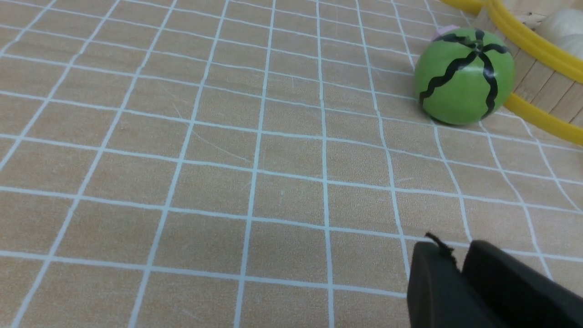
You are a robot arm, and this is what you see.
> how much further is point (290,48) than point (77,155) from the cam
0.137 m
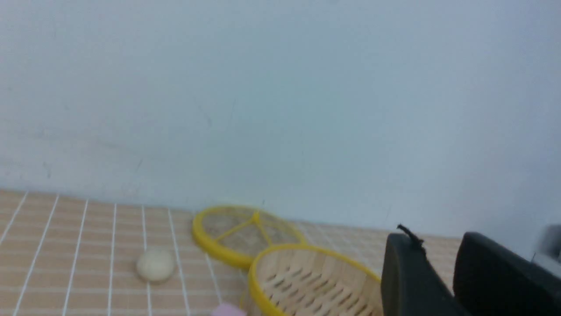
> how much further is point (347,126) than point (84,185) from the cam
0.102 m
